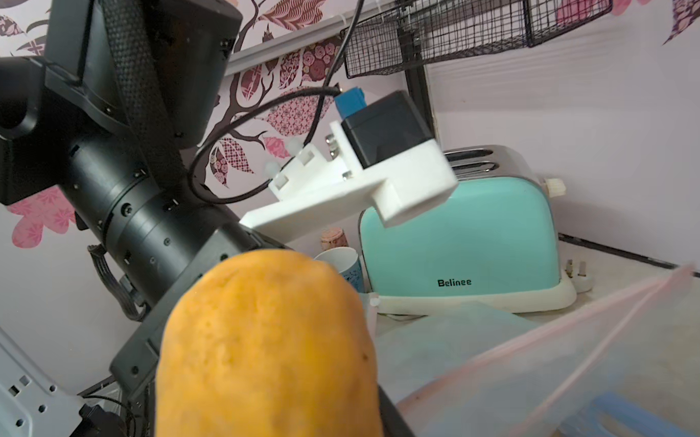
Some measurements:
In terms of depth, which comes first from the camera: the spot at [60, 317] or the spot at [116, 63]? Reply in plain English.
the spot at [116, 63]

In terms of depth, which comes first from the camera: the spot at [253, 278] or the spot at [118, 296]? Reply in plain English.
the spot at [253, 278]

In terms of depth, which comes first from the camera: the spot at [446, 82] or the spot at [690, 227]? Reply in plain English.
the spot at [690, 227]

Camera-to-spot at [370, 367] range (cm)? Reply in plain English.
It's roughly 7.9cm from the lens.

